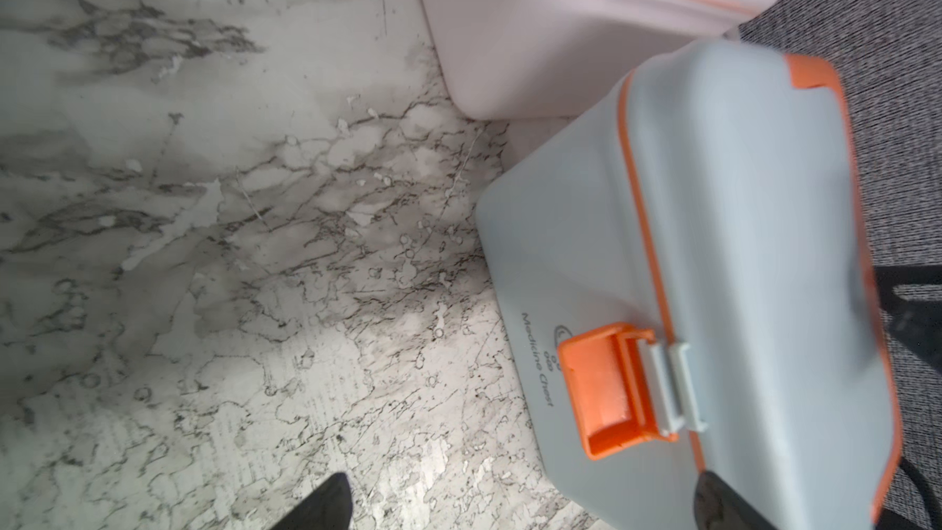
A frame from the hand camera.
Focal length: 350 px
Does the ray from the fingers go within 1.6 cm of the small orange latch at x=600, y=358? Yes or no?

No.

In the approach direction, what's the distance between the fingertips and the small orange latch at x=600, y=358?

4.5 cm.

